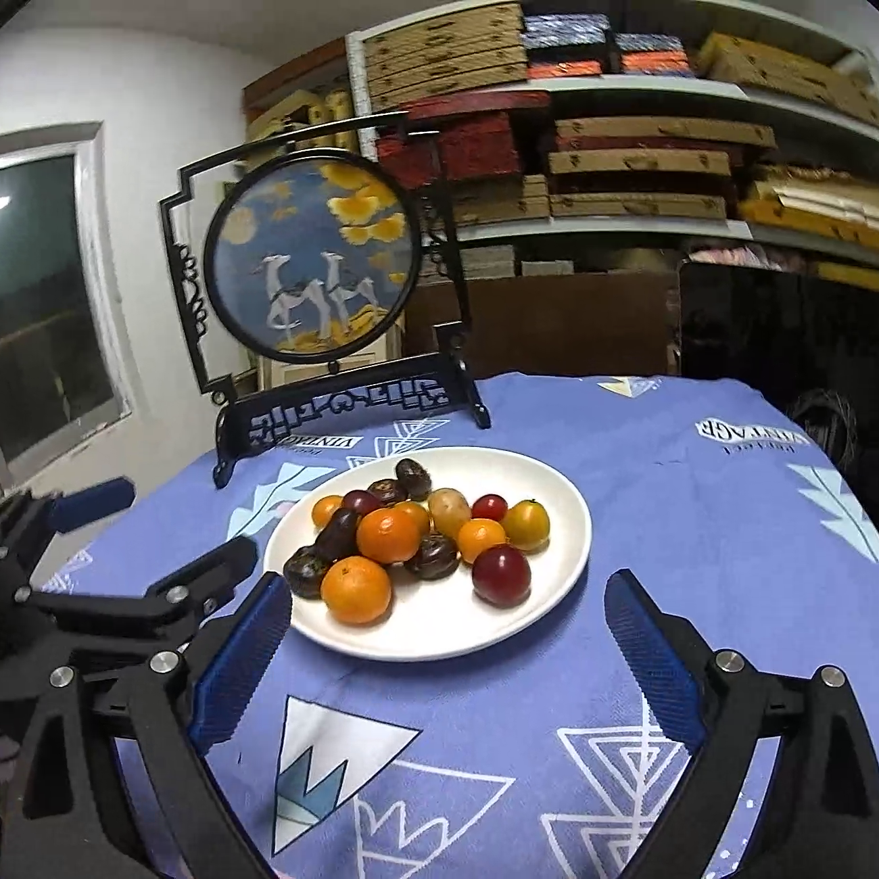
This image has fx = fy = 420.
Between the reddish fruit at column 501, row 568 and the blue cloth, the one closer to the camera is the blue cloth.
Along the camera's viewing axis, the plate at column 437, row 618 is 26.5 centimetres out.
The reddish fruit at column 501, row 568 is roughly 3.7 centimetres across.
